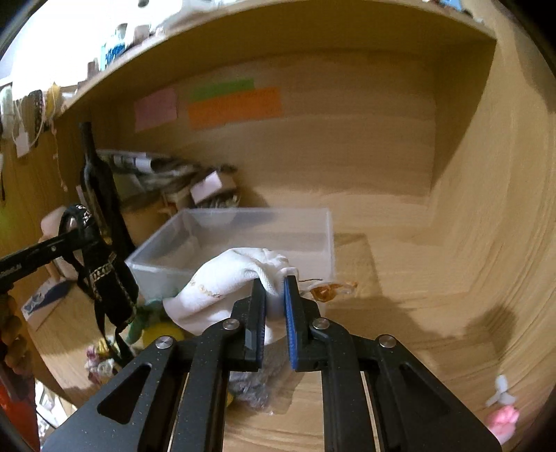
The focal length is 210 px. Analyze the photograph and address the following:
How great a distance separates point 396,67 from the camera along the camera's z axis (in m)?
0.261

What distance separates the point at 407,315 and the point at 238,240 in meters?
0.287

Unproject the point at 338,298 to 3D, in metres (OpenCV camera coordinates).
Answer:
(0.084, 0.087, 0.256)

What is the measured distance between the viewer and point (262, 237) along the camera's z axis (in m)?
0.355

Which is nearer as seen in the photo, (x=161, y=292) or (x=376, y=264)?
(x=161, y=292)

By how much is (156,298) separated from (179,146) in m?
0.350

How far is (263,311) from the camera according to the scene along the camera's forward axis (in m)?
0.087

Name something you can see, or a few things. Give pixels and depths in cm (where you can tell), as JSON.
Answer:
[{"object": "white drawstring bag", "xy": [226, 278]}, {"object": "silver glittery pouch", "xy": [250, 389], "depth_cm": 15.7}, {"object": "clear plastic bin", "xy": [313, 226]}]

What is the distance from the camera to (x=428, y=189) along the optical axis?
36.1cm

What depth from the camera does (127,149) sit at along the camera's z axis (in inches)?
18.43

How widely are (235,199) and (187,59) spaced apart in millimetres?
291

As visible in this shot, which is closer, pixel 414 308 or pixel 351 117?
pixel 414 308

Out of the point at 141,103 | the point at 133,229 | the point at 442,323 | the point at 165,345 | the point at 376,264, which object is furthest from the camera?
the point at 141,103

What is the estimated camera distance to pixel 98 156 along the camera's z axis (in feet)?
0.934

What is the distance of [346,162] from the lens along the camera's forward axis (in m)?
0.387

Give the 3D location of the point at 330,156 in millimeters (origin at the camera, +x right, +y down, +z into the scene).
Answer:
(111, -141, 389)

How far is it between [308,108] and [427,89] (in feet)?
0.821

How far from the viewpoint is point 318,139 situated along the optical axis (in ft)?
1.240
